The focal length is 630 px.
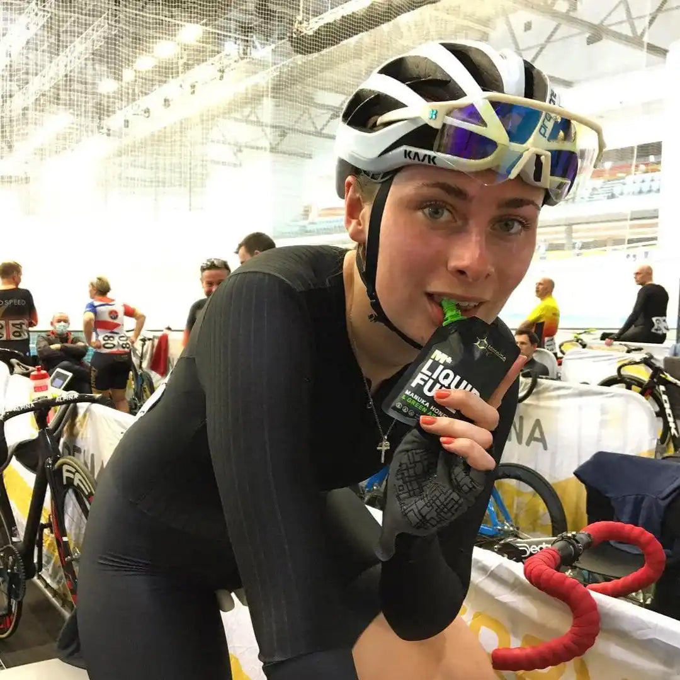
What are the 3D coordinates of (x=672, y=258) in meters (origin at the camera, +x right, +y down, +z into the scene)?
(4.06, -1.00, 7.72)

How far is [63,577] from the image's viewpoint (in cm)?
287

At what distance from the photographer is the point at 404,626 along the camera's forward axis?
96 cm

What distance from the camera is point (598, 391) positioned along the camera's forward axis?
10.2ft

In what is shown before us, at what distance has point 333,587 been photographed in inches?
30.7

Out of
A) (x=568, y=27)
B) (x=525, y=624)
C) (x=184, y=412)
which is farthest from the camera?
(x=568, y=27)

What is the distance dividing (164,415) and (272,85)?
806cm

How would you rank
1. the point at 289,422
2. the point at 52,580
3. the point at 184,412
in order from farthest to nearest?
the point at 52,580
the point at 184,412
the point at 289,422

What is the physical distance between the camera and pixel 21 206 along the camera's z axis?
24.8 ft

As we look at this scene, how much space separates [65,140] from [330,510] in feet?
24.6

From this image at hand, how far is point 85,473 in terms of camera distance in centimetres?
238

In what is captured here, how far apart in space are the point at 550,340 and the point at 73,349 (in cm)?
417

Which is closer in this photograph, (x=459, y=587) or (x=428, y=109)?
(x=428, y=109)

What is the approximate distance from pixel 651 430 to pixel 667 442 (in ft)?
4.26

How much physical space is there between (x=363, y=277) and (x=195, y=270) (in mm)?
8169

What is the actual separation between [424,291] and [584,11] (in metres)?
8.24

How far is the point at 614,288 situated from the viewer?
8406 millimetres

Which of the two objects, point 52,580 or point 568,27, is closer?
point 52,580

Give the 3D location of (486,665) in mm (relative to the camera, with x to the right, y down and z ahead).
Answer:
(263, 586, 1134)

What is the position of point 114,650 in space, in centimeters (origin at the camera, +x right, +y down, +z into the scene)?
(-36, 50, 101)

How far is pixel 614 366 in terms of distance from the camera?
506 centimetres

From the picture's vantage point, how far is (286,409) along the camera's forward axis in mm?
767

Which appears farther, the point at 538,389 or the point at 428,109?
the point at 538,389
